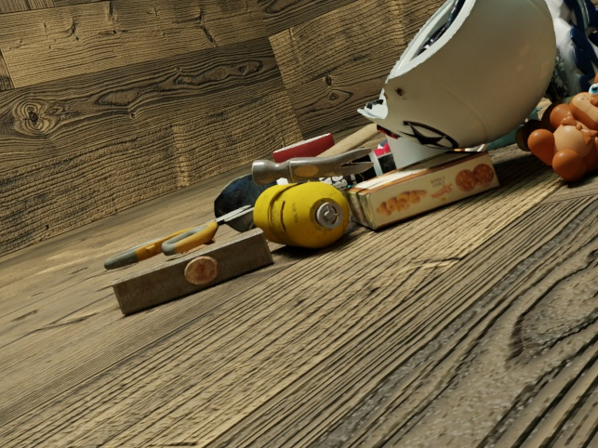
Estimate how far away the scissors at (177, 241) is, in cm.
99.3
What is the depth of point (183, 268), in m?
0.986
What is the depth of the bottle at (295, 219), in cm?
91.1
